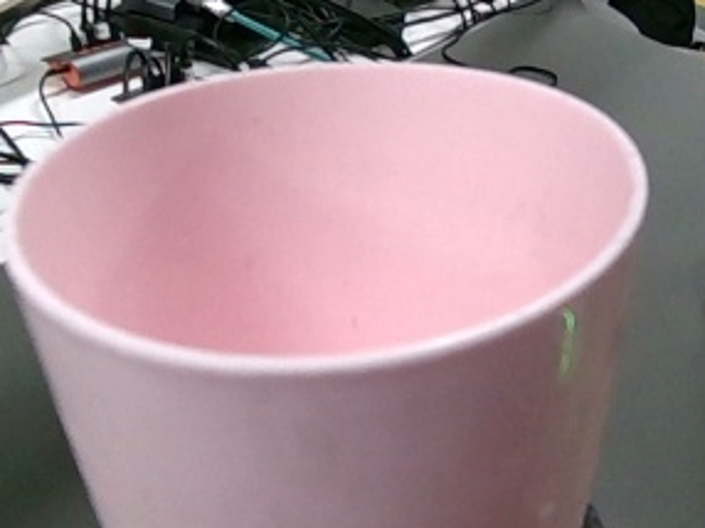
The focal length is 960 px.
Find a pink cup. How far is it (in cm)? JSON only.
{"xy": [319, 294], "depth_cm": 14.3}
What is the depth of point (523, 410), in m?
0.085
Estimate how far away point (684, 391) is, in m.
0.751
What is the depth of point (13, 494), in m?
0.574
